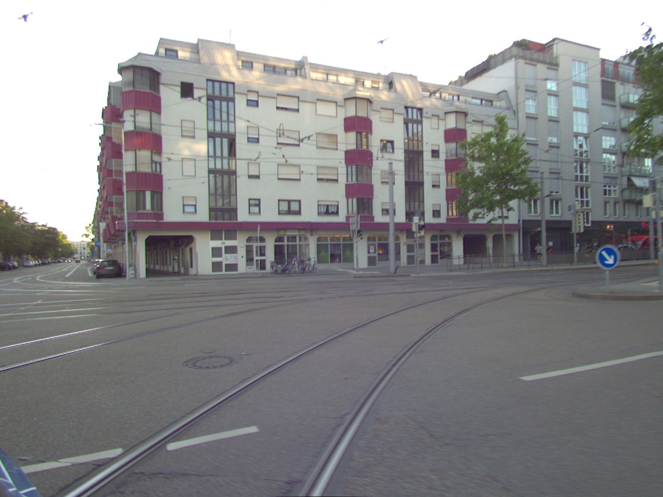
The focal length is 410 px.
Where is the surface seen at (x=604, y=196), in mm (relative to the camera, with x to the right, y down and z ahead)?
(31894, -5889, 49063)

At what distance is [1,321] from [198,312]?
4.74 m

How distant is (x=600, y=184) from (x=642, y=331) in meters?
50.4

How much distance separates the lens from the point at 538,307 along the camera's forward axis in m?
9.61

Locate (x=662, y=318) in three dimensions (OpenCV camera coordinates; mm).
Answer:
(6160, 1271, 7845)

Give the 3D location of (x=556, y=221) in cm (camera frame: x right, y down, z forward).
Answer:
(2456, -284, 4567)

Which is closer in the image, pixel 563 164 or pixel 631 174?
pixel 563 164

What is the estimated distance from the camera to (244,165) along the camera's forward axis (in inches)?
1257

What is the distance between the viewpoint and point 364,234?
1424 inches

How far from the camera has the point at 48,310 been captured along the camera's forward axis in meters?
11.7

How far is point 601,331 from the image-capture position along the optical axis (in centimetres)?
685

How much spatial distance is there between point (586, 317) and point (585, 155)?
1886 inches

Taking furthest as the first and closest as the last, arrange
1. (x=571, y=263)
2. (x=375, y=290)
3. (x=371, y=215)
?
(x=371, y=215), (x=571, y=263), (x=375, y=290)

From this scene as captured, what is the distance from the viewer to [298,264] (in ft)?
96.3

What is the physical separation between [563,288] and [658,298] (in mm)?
3295

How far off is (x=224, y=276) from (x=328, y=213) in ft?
39.2

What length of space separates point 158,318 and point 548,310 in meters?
8.84

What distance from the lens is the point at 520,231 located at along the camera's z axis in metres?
43.5

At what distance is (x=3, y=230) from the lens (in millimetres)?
70582

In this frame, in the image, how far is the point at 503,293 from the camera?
12.8 meters

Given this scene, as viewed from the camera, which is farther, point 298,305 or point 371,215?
point 371,215

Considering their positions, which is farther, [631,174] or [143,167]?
[631,174]

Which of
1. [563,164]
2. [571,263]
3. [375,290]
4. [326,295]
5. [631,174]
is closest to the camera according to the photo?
[326,295]
